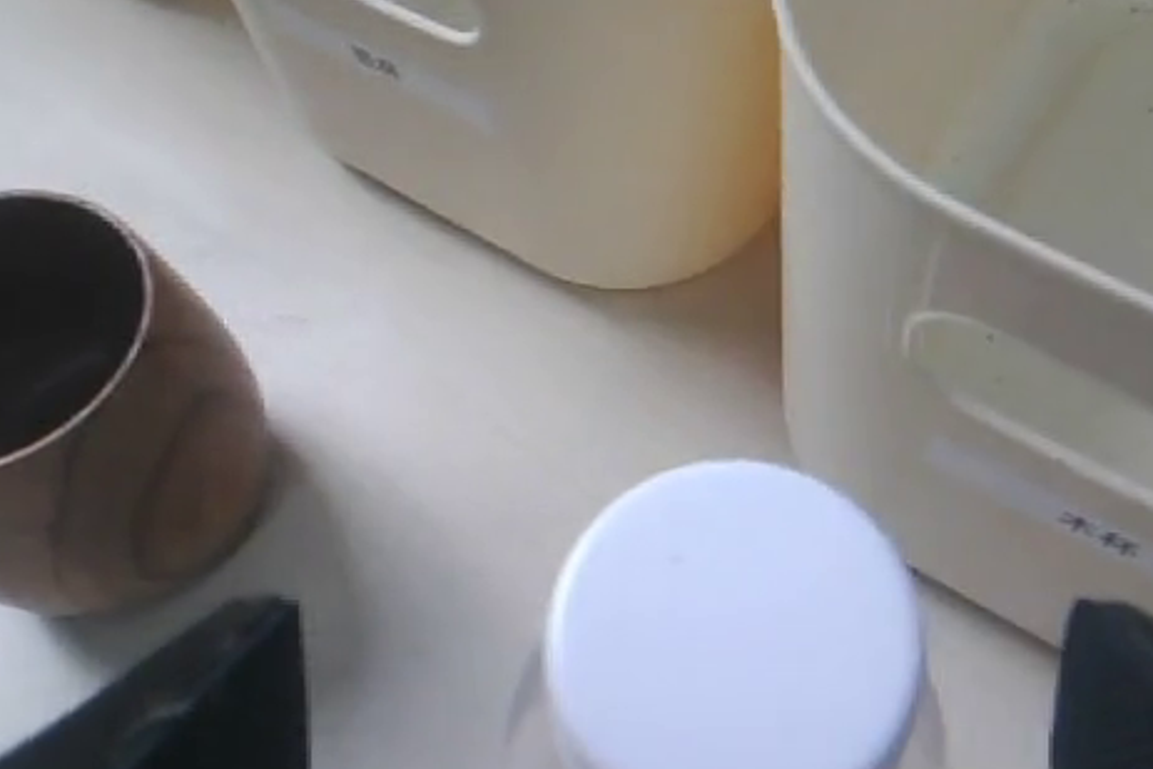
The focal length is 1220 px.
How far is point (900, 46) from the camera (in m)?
0.279
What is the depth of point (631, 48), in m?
0.240
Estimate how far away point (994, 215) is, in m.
0.347
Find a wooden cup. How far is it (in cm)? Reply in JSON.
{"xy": [85, 439], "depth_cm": 22.9}
